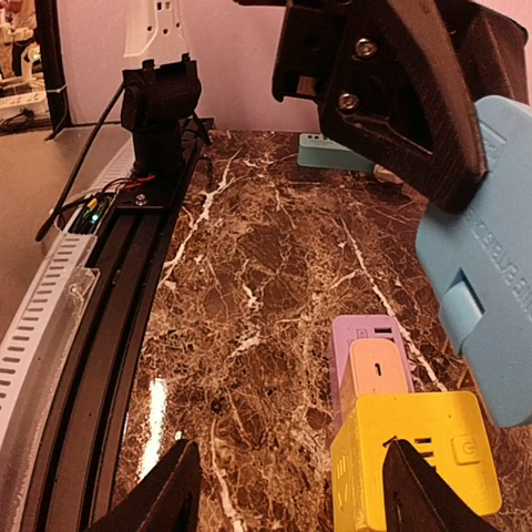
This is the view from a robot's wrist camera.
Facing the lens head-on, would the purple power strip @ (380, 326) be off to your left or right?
Left
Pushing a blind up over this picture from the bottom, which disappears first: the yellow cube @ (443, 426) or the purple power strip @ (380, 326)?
The yellow cube
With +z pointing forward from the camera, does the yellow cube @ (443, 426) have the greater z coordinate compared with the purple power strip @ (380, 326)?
No
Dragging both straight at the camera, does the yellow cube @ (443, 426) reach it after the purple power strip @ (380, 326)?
No
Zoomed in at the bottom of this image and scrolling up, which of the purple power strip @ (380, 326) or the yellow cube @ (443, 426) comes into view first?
The yellow cube
